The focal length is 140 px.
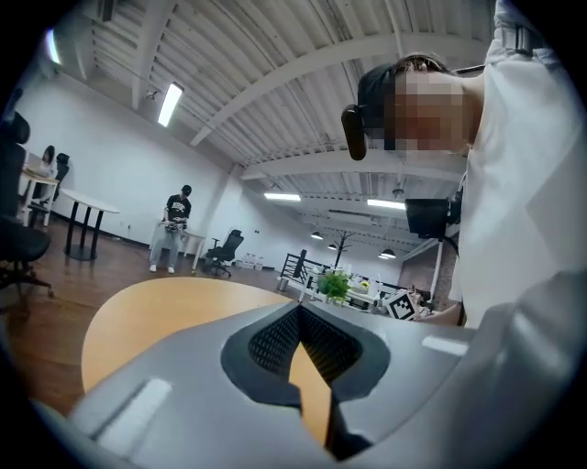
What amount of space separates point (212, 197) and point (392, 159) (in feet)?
13.997

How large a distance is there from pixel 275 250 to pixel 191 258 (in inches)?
127.44

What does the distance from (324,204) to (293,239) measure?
212.5 centimetres

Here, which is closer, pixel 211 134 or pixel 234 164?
pixel 211 134

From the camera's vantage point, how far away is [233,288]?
793mm

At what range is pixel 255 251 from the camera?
16.770 feet

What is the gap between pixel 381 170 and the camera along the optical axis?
1919 mm

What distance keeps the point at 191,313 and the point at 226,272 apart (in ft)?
11.132

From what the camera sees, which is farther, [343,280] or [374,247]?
[374,247]

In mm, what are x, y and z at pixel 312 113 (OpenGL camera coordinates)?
(265, 1848, -1709)

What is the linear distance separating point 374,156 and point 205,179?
3.984 meters

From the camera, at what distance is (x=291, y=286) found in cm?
416.9

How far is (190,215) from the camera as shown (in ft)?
10.240

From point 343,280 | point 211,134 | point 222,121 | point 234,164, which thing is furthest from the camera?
point 234,164

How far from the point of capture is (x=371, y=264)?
465.2 centimetres

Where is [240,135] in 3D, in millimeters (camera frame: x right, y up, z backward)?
(-1204, 2200, -2579)

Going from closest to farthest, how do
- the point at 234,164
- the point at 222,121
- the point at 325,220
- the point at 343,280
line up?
the point at 343,280, the point at 222,121, the point at 234,164, the point at 325,220

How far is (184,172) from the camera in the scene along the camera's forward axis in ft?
9.069

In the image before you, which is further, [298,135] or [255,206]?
[255,206]

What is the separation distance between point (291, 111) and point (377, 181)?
225.5cm

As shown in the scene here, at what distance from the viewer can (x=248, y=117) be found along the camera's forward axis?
6.759 ft

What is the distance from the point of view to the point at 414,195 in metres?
2.576

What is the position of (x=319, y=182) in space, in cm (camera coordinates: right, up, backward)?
(67.5, 139.5, -361.5)
